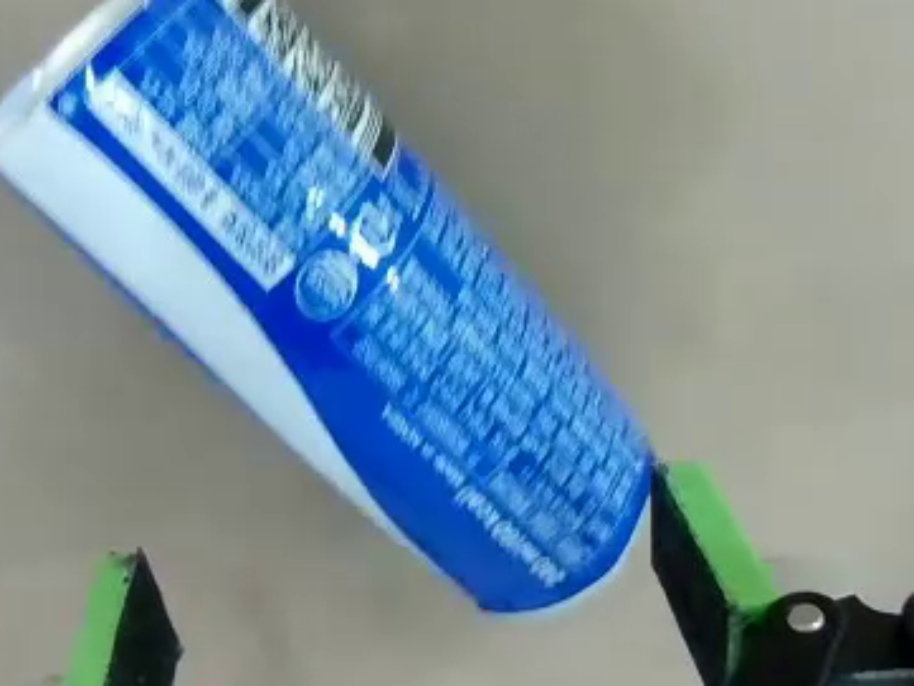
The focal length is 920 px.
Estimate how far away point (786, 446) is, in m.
0.219
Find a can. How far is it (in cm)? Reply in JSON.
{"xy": [191, 135], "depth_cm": 12.5}
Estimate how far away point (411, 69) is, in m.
0.169
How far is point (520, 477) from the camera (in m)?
0.152
